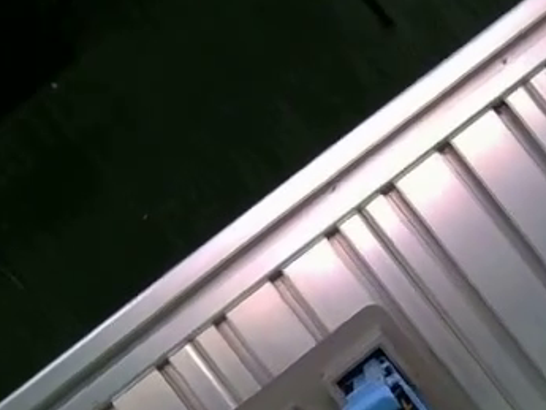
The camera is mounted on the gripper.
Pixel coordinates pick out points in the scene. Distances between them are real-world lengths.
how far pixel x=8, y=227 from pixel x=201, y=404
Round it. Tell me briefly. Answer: About 39in, straight-line.
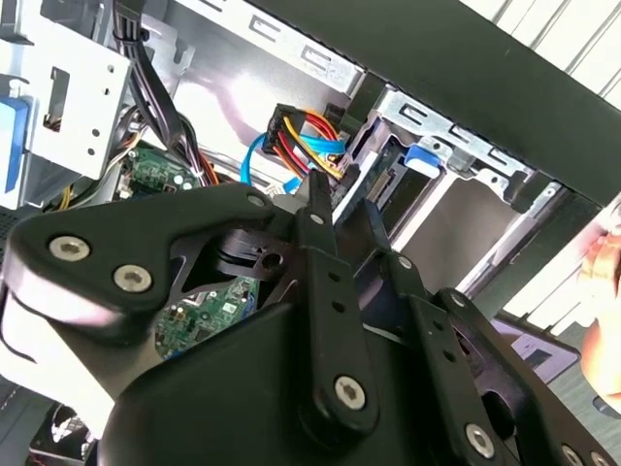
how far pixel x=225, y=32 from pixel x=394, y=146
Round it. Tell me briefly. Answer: About 7in, straight-line.
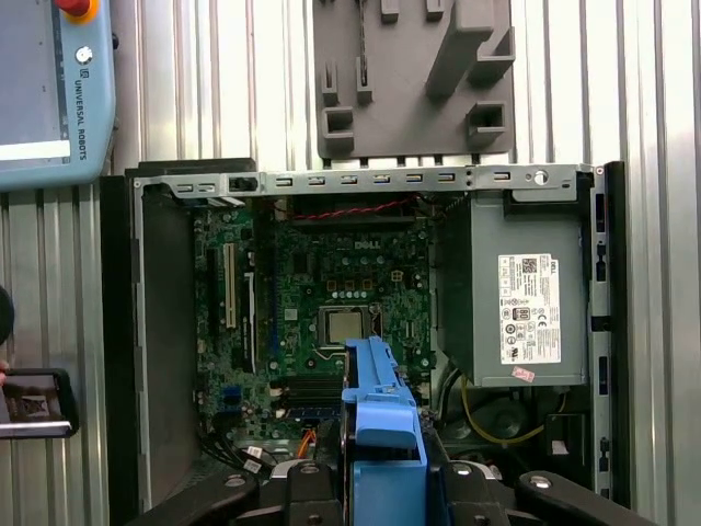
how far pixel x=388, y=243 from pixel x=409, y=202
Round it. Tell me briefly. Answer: About 5in, straight-line.
